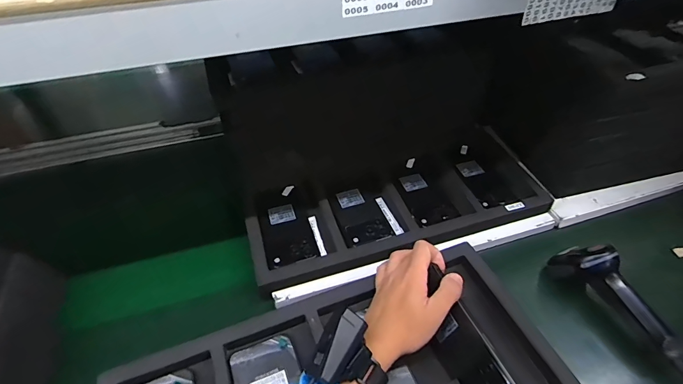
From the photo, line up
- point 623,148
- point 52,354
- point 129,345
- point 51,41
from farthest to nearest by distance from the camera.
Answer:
point 623,148, point 129,345, point 52,354, point 51,41

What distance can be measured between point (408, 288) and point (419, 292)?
1.4 centimetres

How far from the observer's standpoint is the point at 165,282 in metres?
0.580

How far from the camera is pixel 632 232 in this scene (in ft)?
2.022

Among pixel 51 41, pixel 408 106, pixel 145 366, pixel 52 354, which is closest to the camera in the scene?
pixel 51 41

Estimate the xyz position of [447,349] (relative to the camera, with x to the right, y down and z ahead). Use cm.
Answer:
(12.8, 19.2, 45.4)

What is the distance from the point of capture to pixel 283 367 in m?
0.433

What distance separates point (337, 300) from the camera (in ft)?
1.578

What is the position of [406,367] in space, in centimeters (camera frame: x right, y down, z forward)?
(7.5, 20.2, 42.9)

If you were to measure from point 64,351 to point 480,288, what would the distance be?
1.827 feet

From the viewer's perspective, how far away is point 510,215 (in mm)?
603

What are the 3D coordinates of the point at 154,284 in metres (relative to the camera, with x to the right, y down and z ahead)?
(-0.287, 0.142, 0.574)

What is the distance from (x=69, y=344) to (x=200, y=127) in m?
0.523

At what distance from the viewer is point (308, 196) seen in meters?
0.650

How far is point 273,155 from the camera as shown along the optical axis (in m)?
0.660

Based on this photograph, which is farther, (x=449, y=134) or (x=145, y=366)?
(x=449, y=134)

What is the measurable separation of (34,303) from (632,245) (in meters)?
0.879

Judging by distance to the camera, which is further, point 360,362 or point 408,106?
point 408,106

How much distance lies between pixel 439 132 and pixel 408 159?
8.8 cm

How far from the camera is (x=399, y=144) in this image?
28.76 inches

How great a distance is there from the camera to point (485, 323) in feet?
1.572

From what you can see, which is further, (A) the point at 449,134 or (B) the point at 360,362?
(A) the point at 449,134

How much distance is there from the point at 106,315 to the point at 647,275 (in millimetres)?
821
